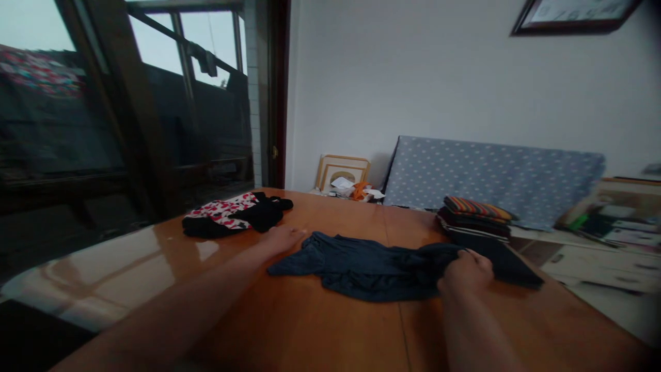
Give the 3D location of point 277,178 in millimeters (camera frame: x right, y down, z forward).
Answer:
(-504, -147, 1521)

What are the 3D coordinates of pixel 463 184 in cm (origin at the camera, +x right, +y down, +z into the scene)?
(101.6, -6.5, 127.7)

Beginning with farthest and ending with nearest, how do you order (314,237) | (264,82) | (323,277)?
(264,82) > (314,237) > (323,277)

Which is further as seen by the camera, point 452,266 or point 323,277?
point 323,277

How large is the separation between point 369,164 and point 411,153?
37.4 centimetres

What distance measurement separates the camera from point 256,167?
5.124 feet

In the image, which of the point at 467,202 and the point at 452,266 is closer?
the point at 452,266

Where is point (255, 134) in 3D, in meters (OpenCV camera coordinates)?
(-0.653, -0.640, 1.406)

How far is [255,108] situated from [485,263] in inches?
66.91

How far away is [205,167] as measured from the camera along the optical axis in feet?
5.08

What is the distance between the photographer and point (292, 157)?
1.74 meters

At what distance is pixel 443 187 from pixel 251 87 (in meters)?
1.80

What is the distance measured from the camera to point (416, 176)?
1.33m

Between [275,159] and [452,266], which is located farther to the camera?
[275,159]

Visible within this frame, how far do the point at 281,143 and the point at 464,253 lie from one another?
1.42m

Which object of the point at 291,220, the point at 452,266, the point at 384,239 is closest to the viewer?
the point at 452,266

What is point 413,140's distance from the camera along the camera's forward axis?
1200 mm

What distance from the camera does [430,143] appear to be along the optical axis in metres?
1.18

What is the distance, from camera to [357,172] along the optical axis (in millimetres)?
1607

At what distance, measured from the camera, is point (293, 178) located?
180.5cm

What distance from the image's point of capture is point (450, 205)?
0.64 metres

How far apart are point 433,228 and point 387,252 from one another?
1.129ft

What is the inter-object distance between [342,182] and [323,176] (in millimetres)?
244
